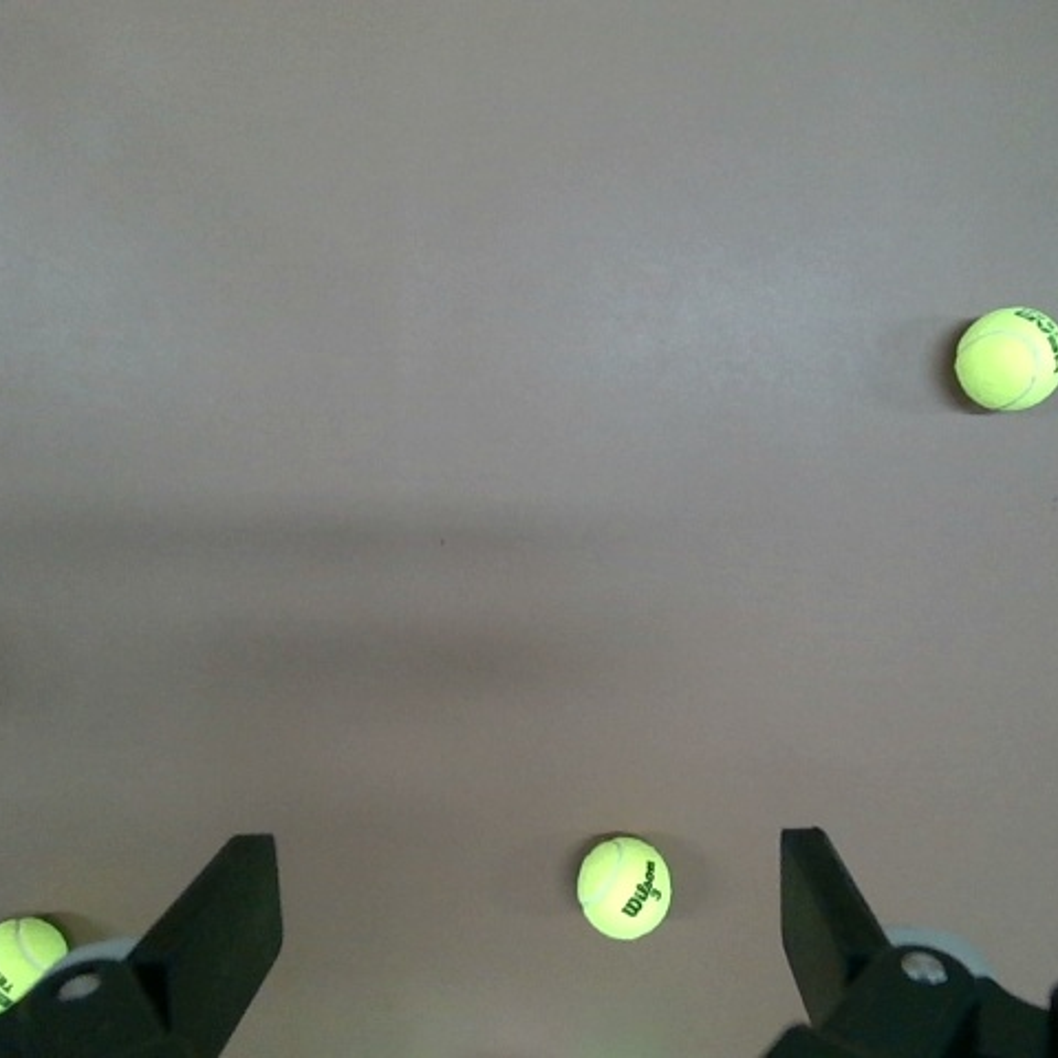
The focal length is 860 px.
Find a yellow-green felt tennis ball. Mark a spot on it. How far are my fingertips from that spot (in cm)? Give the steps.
Where the fingertips would meet: pixel (531, 843), depth ~ 16.4 cm
Yellow-green felt tennis ball: pixel (1010, 362), depth ~ 53.1 cm
Ahead = object depth - fingertip depth = 53.1 - 16.4 = 36.7 cm
Right of the fingertips ~ 27.6 cm
Down from the fingertips ~ -16.6 cm
Straight-line distance = sqrt(ahead**2 + right**2 + down**2) = sqrt(36.7**2 + 27.6**2 + (-16.6)**2) = 48.8 cm
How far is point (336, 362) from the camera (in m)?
0.59
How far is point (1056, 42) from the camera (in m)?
0.55
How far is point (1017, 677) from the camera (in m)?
0.62
